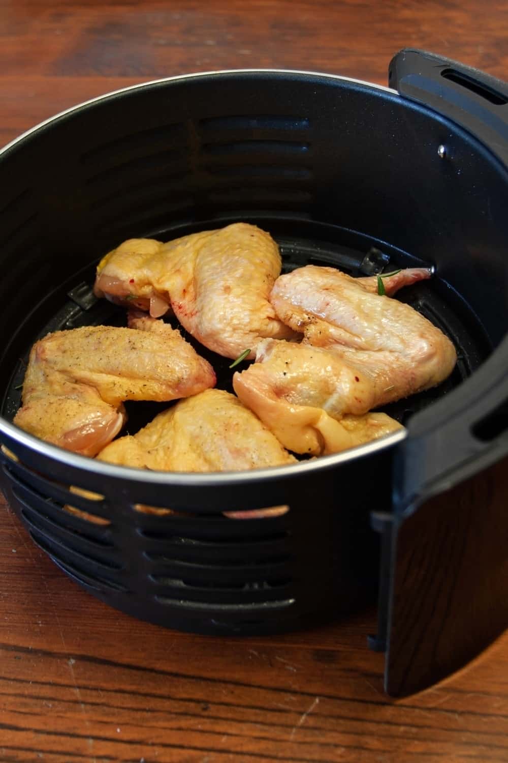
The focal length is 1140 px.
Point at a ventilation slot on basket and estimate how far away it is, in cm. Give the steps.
Pixel: (213, 540)
Opposite edges: (139, 534), (285, 537)
Span in pixels = sqrt((285 - 139)^2 + (537 - 534)^2) = 146 px
Real span ≈ 6.2 cm
Depth = focal length * real span / span in pixels = 1140 * 6.2 / 146 = 48.4 cm
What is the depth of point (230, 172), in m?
0.61
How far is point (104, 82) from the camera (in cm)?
72.7
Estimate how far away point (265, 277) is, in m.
0.54
